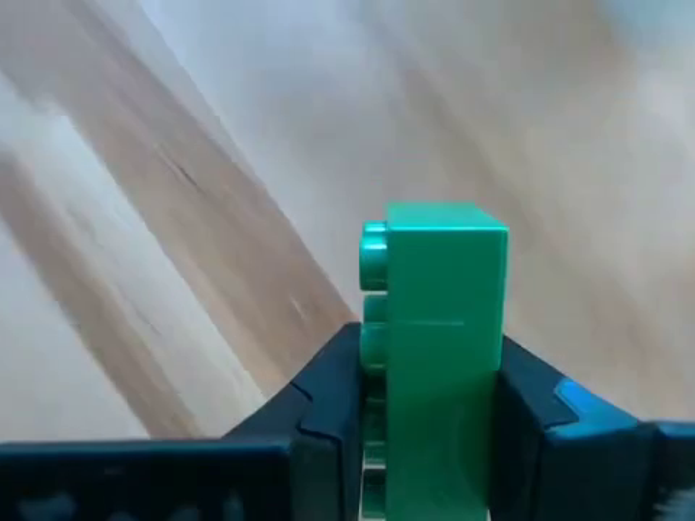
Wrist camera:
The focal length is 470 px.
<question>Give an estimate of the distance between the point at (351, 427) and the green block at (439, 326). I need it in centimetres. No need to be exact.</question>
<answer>Roughly 2cm in a straight line.</answer>
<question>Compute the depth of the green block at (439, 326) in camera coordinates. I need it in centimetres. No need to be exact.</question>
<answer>7cm.</answer>
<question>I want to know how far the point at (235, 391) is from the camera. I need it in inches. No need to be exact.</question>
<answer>Around 6in.</answer>
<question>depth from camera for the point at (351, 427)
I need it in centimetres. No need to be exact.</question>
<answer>7cm from the camera.</answer>
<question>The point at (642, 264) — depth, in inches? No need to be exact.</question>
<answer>It's 6in away.</answer>
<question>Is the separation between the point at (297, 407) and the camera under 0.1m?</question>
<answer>yes</answer>
